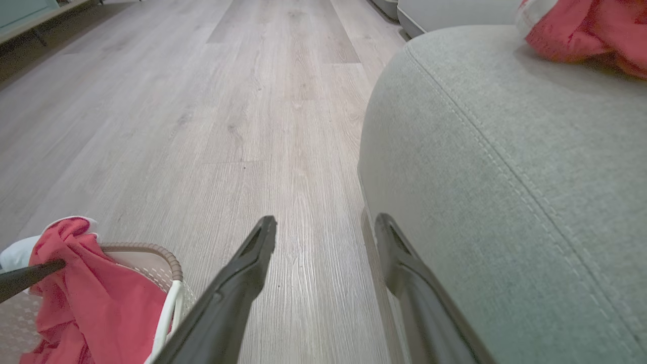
How much further away from here is the basket located at (172, 273) than the seat located at (505, 151)?
Options: 5.5in | 1.2in | 0.6in | 2.6in
Answer: 5.5in
How much further away from here is the spot at (147, 287) than the red garment located at (587, 30)?
Options: 16.8in | 7.8in | 3.6in
Answer: 7.8in
How much further away from here is the spot at (246, 102) than the spot at (466, 172)?
Options: 27.9in | 12.9in | 60.3in | 130.5in
Answer: 27.9in
How much further away from here is the spot at (331, 68) than the spot at (554, 329)?
Options: 38.3in | 19.3in
Answer: 38.3in
